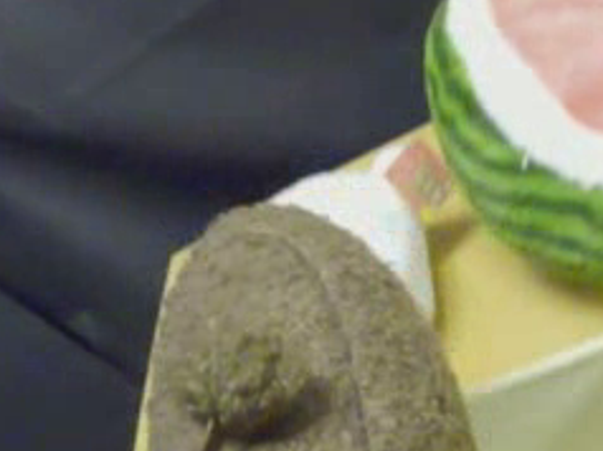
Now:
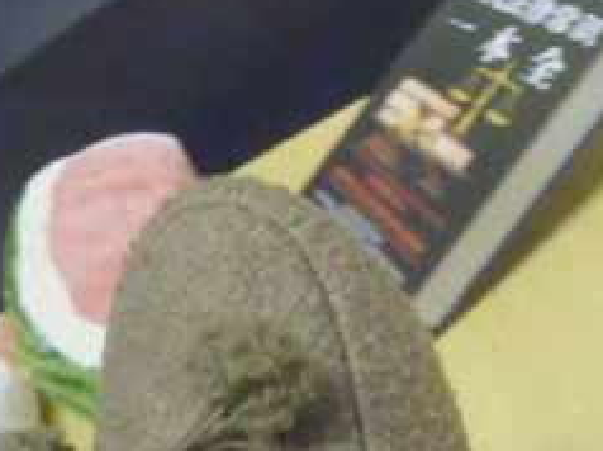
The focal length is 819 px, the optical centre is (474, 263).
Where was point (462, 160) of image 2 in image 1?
out of view
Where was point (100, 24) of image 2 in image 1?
out of view
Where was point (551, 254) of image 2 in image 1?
out of view
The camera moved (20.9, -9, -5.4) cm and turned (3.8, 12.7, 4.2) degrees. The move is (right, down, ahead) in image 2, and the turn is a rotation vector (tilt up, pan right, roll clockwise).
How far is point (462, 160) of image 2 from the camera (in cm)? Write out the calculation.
Match in image 1: out of view, so can't triangulate
Depth ≈ 49.7 cm
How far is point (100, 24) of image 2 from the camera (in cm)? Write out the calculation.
Match in image 1: out of view, so can't triangulate
Depth ≈ 68.0 cm
